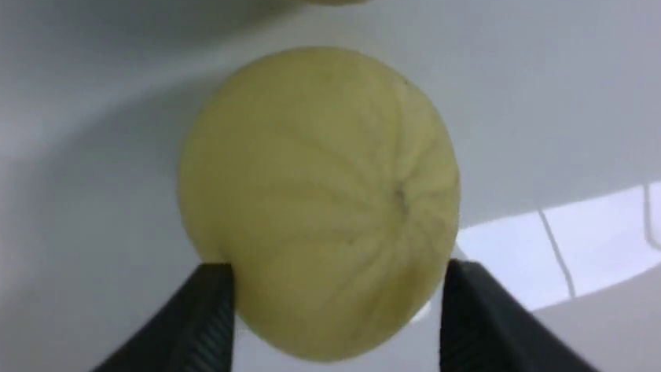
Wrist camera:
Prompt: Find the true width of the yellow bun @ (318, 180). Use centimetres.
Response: 4.3 cm

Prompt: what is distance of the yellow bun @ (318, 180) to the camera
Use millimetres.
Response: That's 109 mm.

